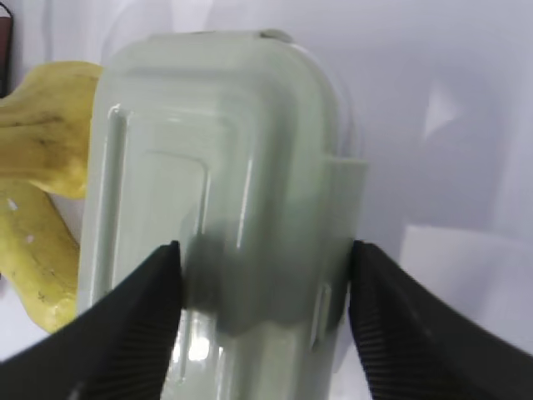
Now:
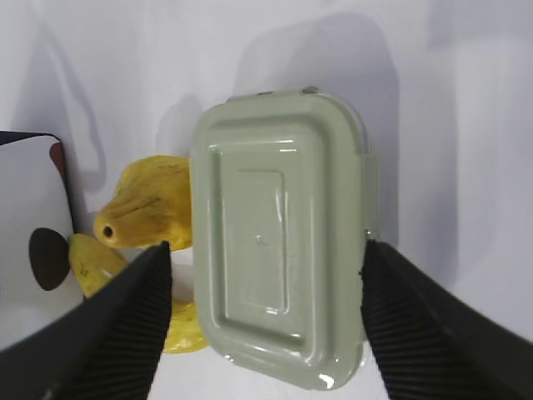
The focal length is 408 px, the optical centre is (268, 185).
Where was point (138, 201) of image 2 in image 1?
[27, 114]
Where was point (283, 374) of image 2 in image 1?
out of view
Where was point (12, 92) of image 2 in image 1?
out of view
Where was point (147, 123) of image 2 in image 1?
[100, 15]
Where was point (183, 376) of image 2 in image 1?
hidden
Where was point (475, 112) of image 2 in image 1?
out of view
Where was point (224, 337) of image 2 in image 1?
hidden
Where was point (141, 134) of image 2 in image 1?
[91, 28]
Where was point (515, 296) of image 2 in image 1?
out of view
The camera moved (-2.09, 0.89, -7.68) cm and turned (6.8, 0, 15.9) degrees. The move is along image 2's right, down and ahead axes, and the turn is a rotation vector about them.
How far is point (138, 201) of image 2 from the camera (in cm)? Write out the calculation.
Match in image 1: (27, 114)
Lens distortion: small
Without the rotation = (27, 114) rotated by (-6.8, 0, -15.9) degrees = (24, 231)
Parallax in x = 24 - 138 = -114 px
Pixels from centre = 24 - 268 = -244 px
Depth = (focal length * move right - pixels from centre * move ahead) / parallax = (408 * (-2.09) - (-244) * (-7.68)) / (-114) = (-852.72 - 1873.92) / (-114) = -2726.64 / (-114) = 23.9 cm
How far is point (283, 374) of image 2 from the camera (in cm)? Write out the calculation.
Match in image 1: out of view, so can't triangulate
Estimated depth: about 19.9 cm
